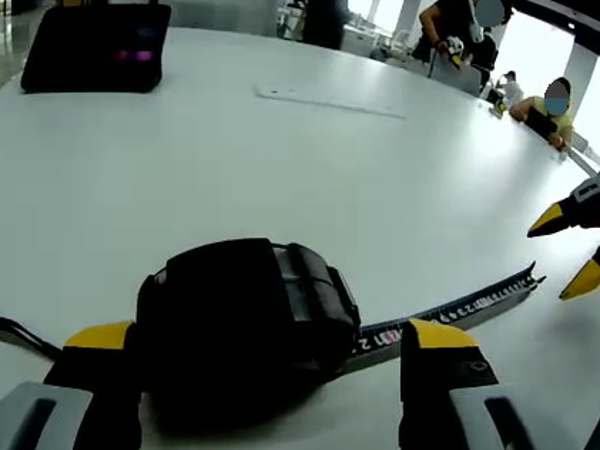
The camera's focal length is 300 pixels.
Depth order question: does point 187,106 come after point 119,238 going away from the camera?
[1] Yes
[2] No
1
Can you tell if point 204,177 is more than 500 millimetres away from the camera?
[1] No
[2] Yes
1
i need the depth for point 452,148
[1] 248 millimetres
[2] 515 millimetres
2
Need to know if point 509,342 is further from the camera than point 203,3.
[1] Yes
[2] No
2
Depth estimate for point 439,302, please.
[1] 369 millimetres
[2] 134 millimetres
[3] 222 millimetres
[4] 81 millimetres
3
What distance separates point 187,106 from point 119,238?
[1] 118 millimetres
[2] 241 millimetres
2
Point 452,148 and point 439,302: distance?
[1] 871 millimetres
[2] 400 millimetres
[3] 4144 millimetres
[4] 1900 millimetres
2
